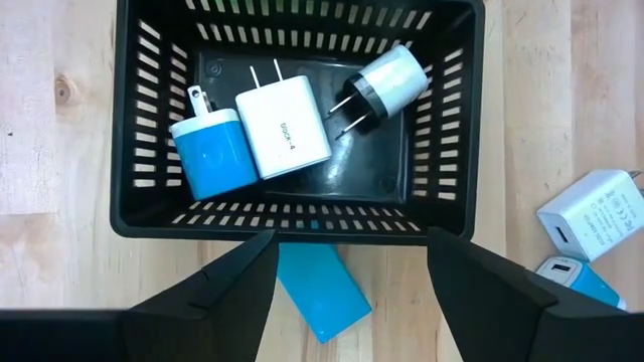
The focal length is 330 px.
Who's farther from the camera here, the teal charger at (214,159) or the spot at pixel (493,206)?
The spot at pixel (493,206).
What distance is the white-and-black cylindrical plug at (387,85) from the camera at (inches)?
Roughly 6.4 in.
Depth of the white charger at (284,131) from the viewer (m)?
Roughly 0.159 m.
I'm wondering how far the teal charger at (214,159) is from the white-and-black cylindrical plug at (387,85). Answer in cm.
Roughly 9.1 cm.
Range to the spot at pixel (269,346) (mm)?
Roughly 192 mm.
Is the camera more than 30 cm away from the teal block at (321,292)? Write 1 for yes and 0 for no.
0
